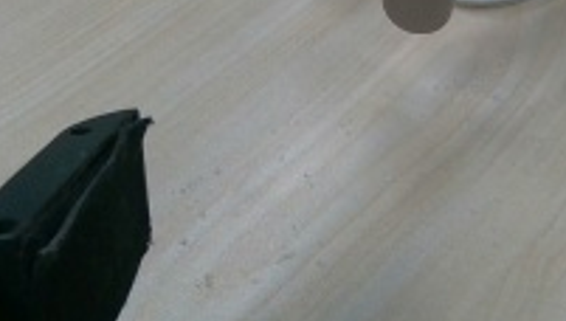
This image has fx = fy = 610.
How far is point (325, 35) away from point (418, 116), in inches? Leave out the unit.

1.5

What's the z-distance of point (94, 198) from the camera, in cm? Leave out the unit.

8.0

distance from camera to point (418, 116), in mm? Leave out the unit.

166

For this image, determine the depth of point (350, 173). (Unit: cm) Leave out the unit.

15.8

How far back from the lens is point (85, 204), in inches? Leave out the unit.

3.0

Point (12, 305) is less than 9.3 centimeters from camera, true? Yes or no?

Yes

